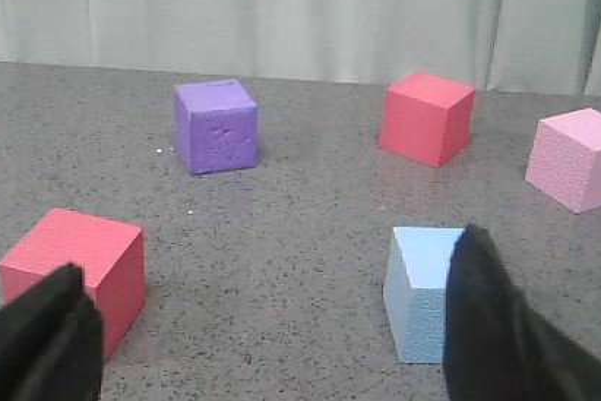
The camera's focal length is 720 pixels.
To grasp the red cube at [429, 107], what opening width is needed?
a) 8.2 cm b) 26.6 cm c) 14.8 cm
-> a) 8.2 cm
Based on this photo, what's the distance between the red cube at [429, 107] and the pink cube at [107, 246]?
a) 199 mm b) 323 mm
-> b) 323 mm
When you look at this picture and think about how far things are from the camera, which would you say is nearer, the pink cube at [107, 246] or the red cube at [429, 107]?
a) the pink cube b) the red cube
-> a) the pink cube
